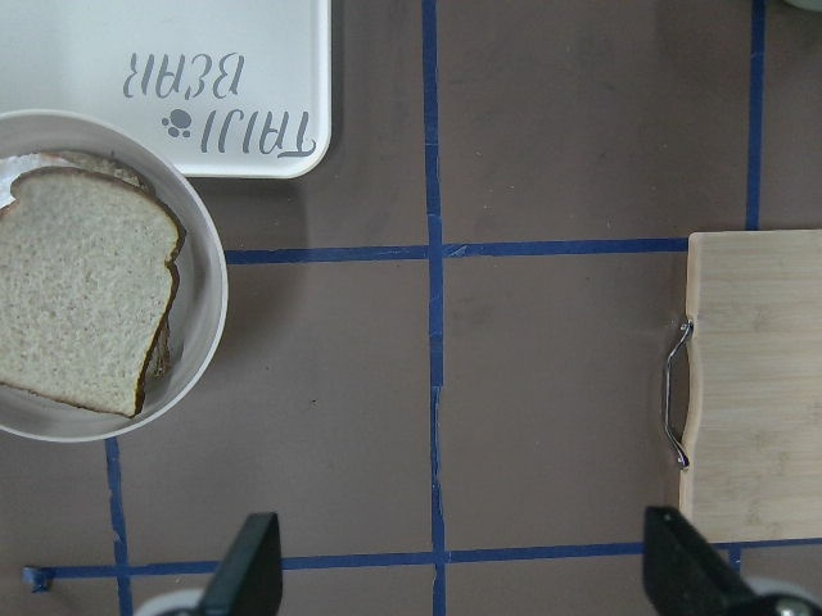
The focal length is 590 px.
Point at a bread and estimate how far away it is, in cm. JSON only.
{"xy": [90, 244], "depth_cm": 33.6}
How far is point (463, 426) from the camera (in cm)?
45.0
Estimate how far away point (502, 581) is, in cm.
46.7
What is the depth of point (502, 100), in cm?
42.2
